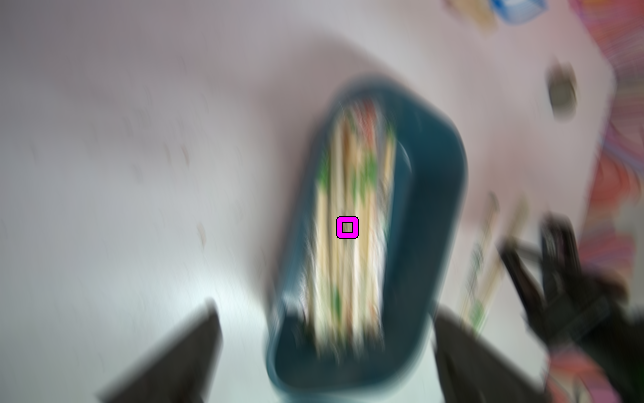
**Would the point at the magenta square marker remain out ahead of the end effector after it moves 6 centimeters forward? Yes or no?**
yes

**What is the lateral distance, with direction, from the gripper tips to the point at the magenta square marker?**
2.5 centimeters right to line up with the point at the magenta square marker.

